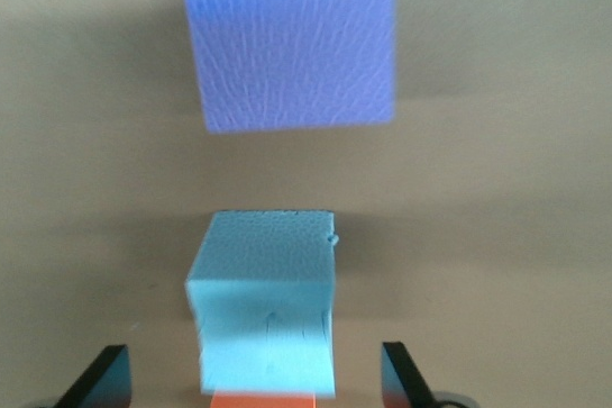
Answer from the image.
Input: In 3D, how far are the fingertips from the blue block @ (261,281)?
Output: approximately 3cm
